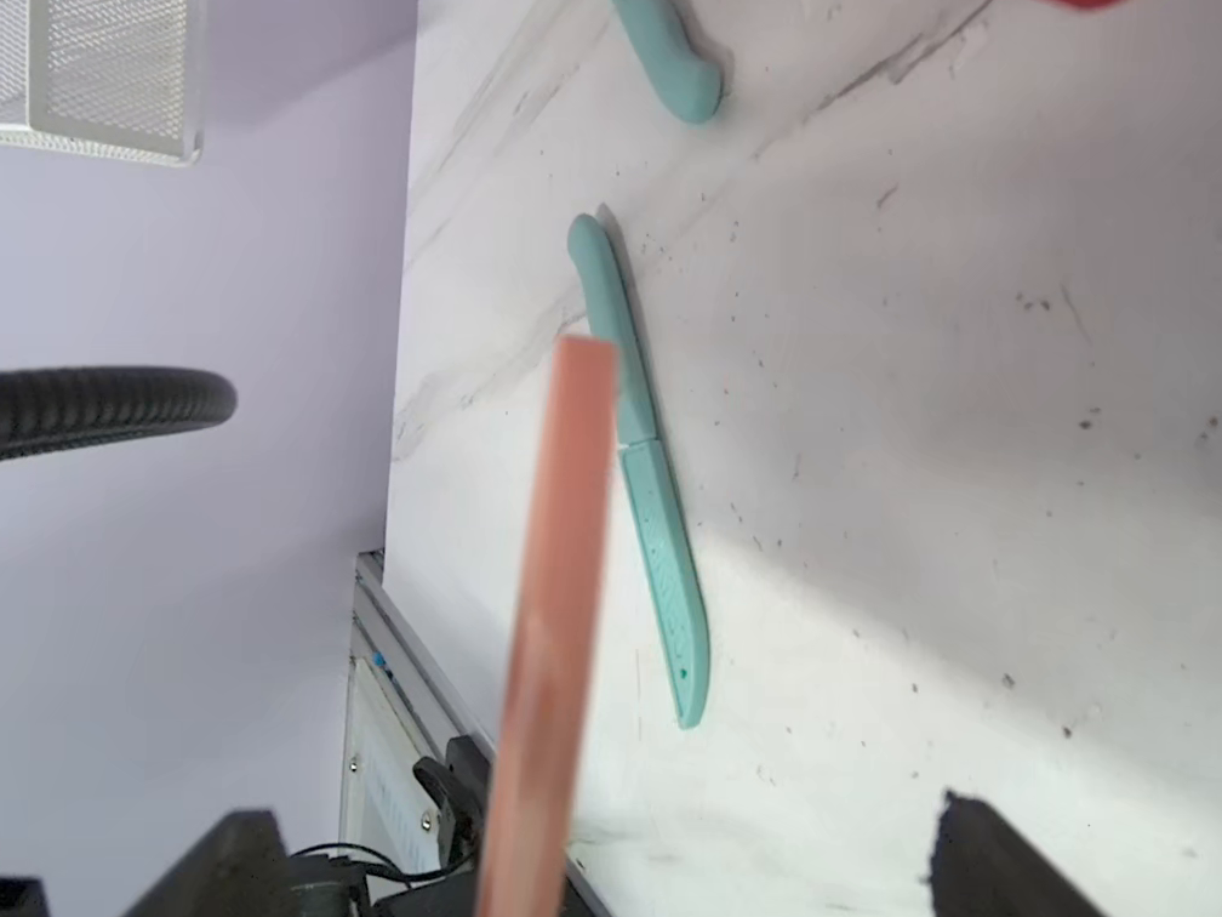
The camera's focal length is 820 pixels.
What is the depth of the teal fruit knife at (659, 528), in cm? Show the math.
True span ≈ 17.0 cm
Endpoints: (587, 214), (702, 714)
Span in pixels = √((702 − 587)² + (714 − 214)²) = 513 px
Distance = focal length × true span ÷ span in pixels = 820 × 17.0 ÷ 513 = 27.2 cm
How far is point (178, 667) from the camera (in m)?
0.56
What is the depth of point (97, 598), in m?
0.52
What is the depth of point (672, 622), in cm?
26.2
